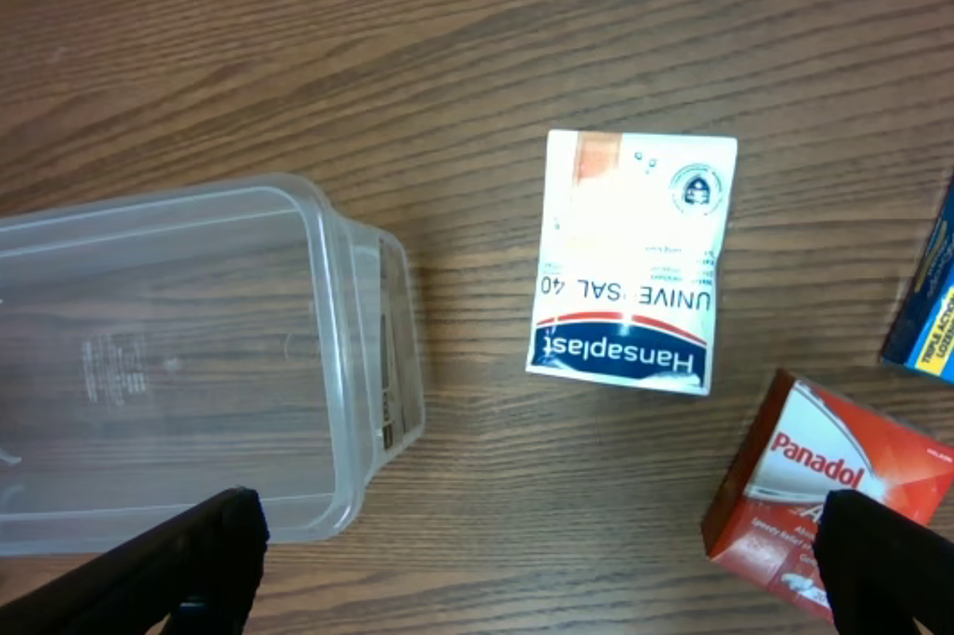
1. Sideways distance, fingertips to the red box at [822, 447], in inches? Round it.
Probably 5 inches right.
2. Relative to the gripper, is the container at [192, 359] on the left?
yes
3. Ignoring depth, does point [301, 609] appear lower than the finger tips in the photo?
Yes.
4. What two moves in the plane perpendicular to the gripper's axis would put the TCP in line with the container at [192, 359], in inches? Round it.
Move 8 inches left and 4 inches down.
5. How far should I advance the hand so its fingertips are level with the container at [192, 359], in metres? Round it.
Around 0.21 metres forward.
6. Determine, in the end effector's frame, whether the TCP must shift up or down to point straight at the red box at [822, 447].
Shift down.
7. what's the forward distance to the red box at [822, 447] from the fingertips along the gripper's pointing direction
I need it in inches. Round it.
Something like 5 inches.
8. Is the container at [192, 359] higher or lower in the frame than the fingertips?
In the frame, the container at [192, 359] appears higher than the fingertips.
